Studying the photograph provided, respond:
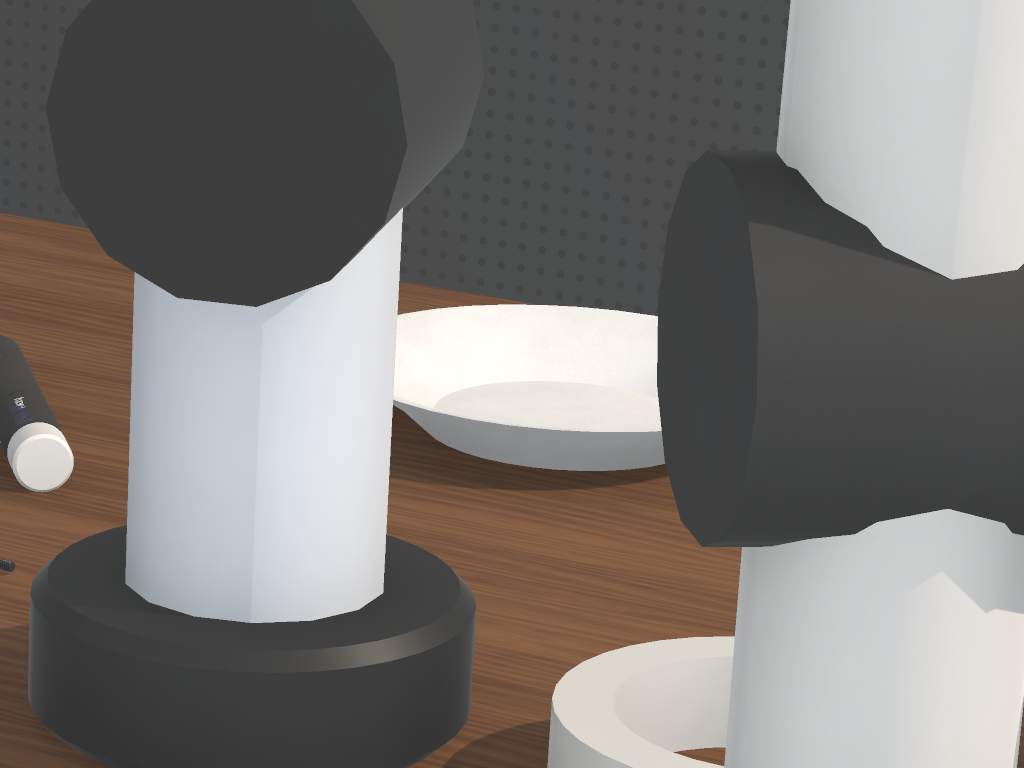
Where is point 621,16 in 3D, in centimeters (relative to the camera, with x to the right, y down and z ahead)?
(4.8, -16.1, 151.1)

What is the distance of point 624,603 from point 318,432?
171mm

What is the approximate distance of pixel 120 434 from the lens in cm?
108.1

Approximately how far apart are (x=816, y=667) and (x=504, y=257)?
90.8cm

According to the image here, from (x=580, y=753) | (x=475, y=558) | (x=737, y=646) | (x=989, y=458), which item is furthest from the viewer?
(x=475, y=558)

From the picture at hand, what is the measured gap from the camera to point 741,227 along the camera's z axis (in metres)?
0.637

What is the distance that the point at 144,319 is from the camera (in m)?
0.816

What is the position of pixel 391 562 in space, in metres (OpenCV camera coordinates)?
(-0.030, 0.045, 0.867)

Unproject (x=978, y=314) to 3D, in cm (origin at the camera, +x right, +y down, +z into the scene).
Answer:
(8.6, -1.3, 63.4)

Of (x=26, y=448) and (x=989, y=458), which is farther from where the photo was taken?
(x=26, y=448)

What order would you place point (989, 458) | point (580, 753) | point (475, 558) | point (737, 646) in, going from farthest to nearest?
point (475, 558) > point (580, 753) > point (737, 646) > point (989, 458)

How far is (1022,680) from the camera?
2.221 ft

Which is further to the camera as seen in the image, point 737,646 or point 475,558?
point 475,558

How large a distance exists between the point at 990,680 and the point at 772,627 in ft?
0.142

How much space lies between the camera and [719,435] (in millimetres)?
652

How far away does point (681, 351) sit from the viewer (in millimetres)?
680

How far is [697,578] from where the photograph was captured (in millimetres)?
978

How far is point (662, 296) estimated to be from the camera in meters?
0.695

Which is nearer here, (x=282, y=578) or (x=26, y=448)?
(x=282, y=578)

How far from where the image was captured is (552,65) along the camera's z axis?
153.0 cm

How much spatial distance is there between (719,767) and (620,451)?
292 millimetres

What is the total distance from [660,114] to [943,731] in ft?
2.855

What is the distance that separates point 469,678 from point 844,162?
250 millimetres
